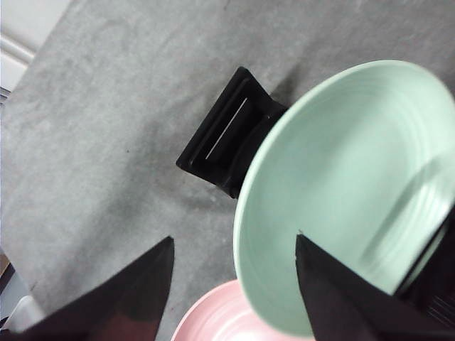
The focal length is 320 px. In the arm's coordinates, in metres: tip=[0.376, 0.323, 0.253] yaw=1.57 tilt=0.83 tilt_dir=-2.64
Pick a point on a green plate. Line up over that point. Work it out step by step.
Green plate: at (348, 192)
Spot straight below the gripper: (338, 268)
Gap right in the picture ~ 0.028 m
Gap up in the picture ~ 0.051 m
Picture right, in the arm's axes = (cos(yaw), sin(yaw)) = (cos(1.57), sin(1.57)) = (0.001, 1.000)
Picture up, in the arm's axes = (-sin(yaw), cos(yaw)) = (-1.000, 0.001)
Move = gap right * picture right + gap up * picture up = 0.028 * (0.001, 1.000) + 0.051 * (-1.000, 0.001) = (-0.051, 0.028) m
New position = tip + move = (0.376, 0.323) + (-0.051, 0.028) = (0.325, 0.351) m
Distance to move = sqrt((-0.051)**2 + 0.028**2) = 0.058 m
Lined up already (within 0.02 m)? 0.058 >= 0.02, so no
